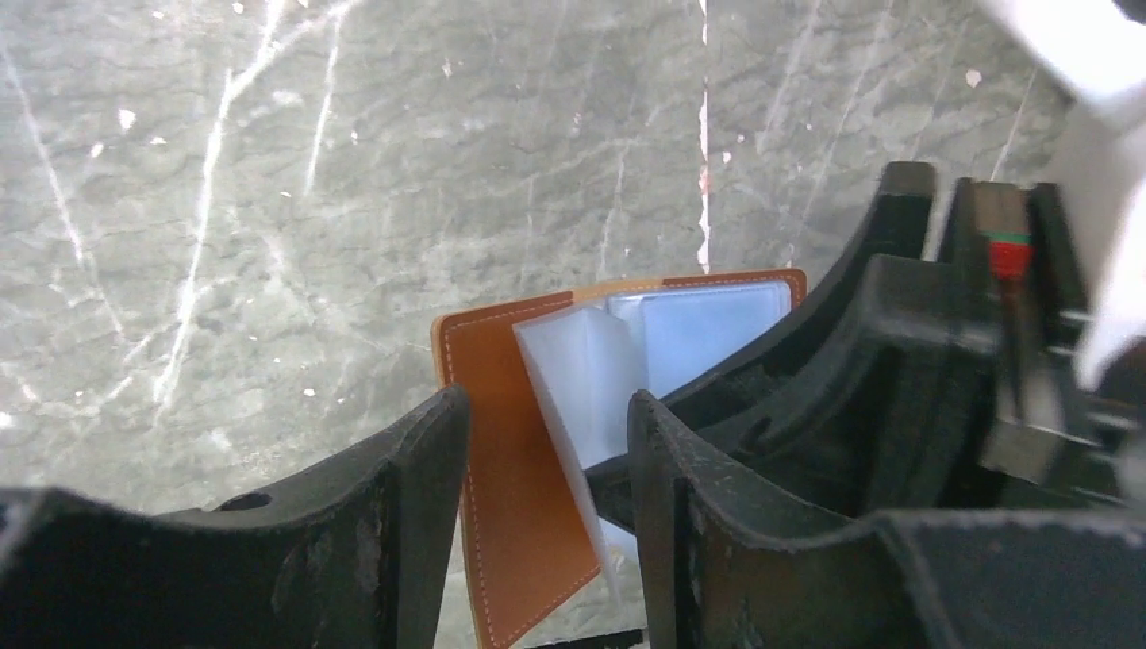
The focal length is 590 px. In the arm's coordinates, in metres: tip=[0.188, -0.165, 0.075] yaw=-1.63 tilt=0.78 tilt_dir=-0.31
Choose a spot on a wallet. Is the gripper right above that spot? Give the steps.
Wallet: at (531, 553)
Going straight down, the gripper lands at: (532, 376)
Gap right in the picture ~ -0.002 m
Gap up in the picture ~ -0.054 m
Picture right, in the arm's axes = (cos(yaw), sin(yaw)) = (cos(-1.63), sin(-1.63)) = (-0.059, -0.998)
Picture up, in the arm's axes = (-sin(yaw), cos(yaw)) = (0.998, -0.059)
Move = gap right * picture right + gap up * picture up = -0.002 * (-0.059, -0.998) + (-0.054) * (0.998, -0.059) = (-0.054, 0.005) m
Target = tip + move = (0.188, -0.165) + (-0.054, 0.005) = (0.134, -0.160) m
Distance to move = sqrt((-0.054)**2 + 0.005**2) = 0.054 m
Lined up (within 0.02 m)? 0.054 >= 0.02, so no
